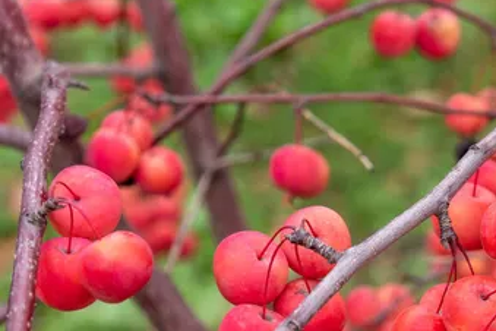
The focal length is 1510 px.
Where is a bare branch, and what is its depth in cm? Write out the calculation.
Pixel: (338, 138)
Endpoints: (302, 109), (373, 167)
Span in the image = sqrt((373 - 302)^2 + (167 - 109)^2) = 92 px
Physical span ≈ 3.6 cm
Distance = focal length * physical span / span in the image = 1510 * 3.6 / 92 = 59.1 cm
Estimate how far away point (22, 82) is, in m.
0.58
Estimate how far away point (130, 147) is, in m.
0.59
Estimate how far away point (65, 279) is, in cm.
45.3
